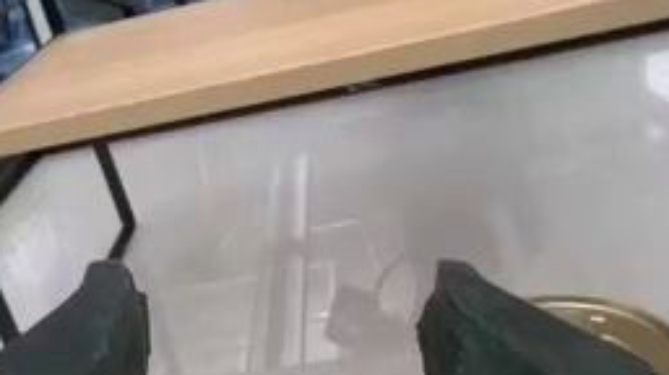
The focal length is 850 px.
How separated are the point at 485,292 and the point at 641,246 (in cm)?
35.2

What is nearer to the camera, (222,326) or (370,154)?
(222,326)

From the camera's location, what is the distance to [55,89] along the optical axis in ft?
1.518

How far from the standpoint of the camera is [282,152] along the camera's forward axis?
0.609 meters

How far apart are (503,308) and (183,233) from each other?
1.483 ft

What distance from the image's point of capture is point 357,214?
1.650 feet

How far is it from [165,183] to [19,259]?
0.393 feet

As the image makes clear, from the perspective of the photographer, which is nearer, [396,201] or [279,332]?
[279,332]

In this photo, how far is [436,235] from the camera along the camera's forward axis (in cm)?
46.6

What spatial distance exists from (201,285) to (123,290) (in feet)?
1.253

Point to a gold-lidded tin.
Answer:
(618,334)

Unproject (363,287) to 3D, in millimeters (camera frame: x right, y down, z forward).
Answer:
(13, 50, 436)

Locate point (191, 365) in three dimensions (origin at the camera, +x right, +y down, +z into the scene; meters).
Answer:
(-0.070, 0.086, 0.406)

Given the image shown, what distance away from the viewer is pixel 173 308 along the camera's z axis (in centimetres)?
45.5

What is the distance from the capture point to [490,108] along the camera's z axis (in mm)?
593

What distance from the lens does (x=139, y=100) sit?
0.411 meters

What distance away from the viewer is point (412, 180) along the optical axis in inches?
20.70

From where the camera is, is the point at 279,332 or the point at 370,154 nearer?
the point at 279,332
